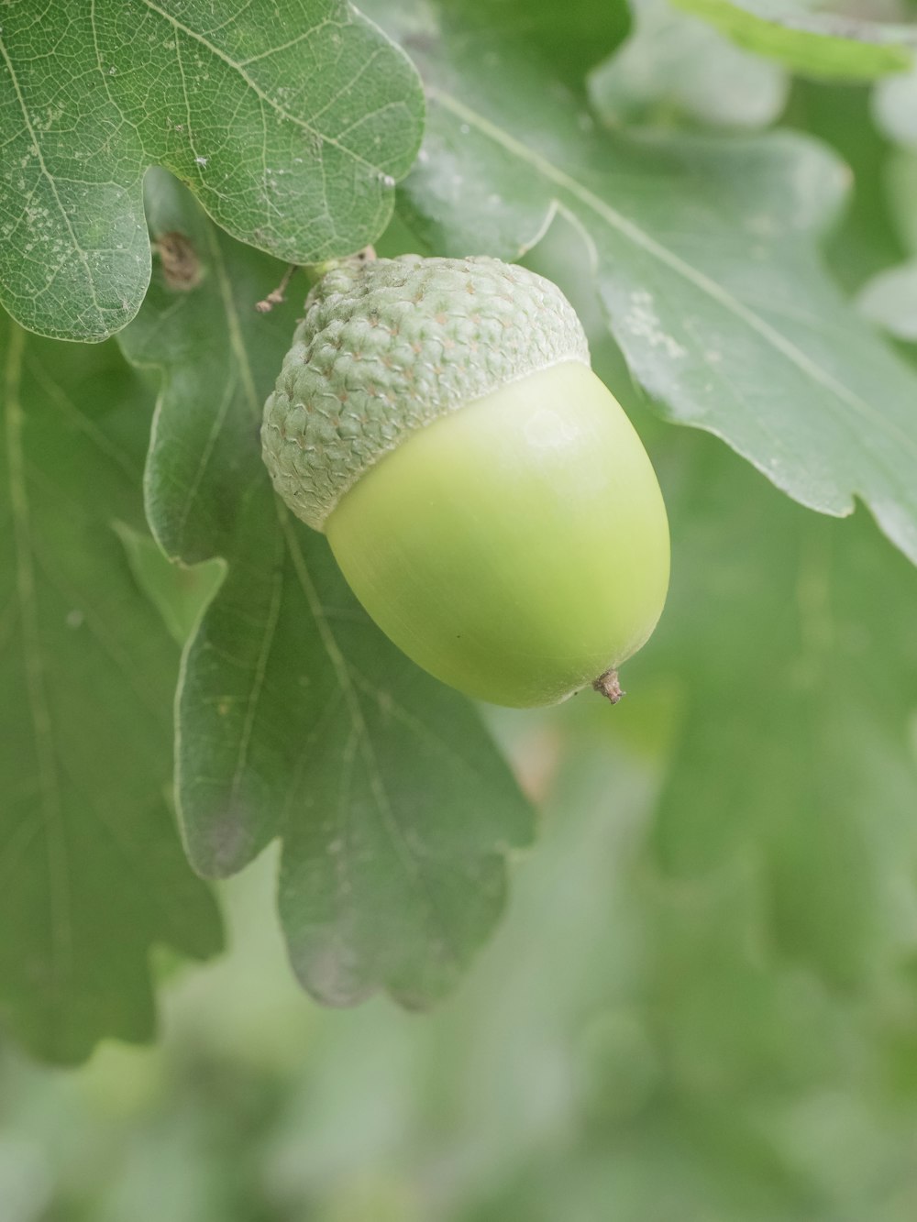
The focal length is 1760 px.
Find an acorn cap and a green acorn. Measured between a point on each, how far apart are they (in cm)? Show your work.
Acorn cap: at (402, 362), depth ~ 9.2 cm
Green acorn: at (471, 476), depth ~ 8.9 cm
Offset across the image ~ 0.7 cm
Depth offset = 9.2 - 8.9 = 0.3 cm
Total distance = sqrt(offset across the image**2 + depth offset**2) = sqrt(0.7**2 + 0.3**2) = 0.8 cm
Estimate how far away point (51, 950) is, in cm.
13.4
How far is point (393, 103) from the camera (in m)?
0.096
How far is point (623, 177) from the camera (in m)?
0.122
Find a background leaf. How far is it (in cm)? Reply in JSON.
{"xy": [306, 676], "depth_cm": 11.2}
